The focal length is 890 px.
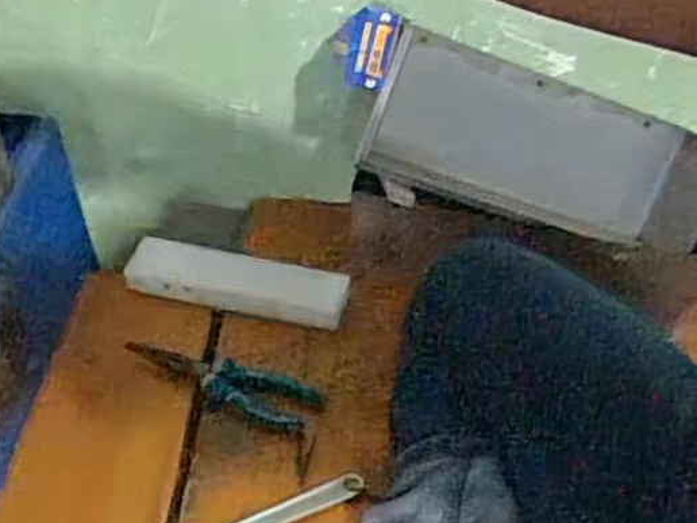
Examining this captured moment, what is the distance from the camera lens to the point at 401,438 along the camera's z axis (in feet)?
2.273

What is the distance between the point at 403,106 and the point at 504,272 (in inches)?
8.11

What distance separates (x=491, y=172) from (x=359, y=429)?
0.304 metres

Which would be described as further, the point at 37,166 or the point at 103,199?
the point at 103,199

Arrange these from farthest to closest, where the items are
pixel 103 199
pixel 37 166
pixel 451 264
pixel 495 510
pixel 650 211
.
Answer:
pixel 103 199
pixel 650 211
pixel 37 166
pixel 451 264
pixel 495 510

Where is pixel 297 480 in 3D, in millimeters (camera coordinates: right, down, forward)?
(-45, 195, 791)

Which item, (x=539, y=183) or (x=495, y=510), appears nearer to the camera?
(x=495, y=510)

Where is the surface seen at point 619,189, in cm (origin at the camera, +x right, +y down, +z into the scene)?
(29.1, -7.7, 95.3)

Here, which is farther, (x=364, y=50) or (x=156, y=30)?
(x=156, y=30)

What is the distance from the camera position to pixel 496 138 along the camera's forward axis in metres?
0.912

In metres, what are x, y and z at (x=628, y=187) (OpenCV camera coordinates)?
(0.300, -0.080, 0.951)

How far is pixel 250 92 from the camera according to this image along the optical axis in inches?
38.62

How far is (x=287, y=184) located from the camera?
107.0cm

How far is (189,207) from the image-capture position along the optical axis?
111.0cm

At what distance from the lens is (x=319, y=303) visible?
934mm

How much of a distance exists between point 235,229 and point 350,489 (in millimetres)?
414

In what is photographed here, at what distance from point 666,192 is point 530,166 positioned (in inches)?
6.08

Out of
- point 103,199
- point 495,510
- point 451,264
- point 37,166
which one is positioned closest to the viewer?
point 495,510

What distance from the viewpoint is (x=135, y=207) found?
1.107m

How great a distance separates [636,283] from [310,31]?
39.7 cm

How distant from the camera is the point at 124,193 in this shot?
109.5 centimetres

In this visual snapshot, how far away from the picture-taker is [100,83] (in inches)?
39.23

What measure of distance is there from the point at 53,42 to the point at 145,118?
4.94 inches
